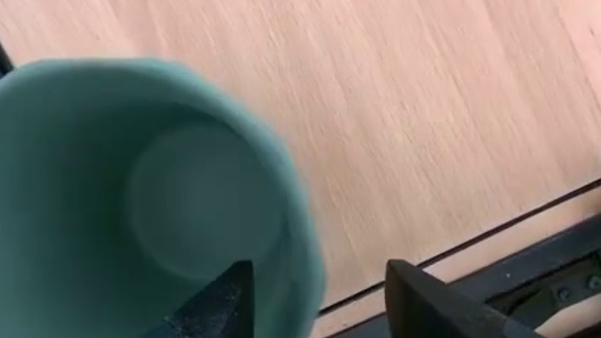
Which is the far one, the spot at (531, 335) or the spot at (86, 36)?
the spot at (86, 36)
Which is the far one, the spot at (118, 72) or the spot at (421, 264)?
the spot at (421, 264)
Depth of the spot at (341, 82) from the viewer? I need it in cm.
around 32.7 centimeters
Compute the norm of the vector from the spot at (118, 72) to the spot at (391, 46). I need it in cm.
around 26.0 centimeters
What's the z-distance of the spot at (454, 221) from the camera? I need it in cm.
around 33.3 centimeters
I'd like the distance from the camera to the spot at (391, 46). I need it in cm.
around 32.5 centimeters
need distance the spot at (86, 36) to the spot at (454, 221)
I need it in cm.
around 29.0 centimeters
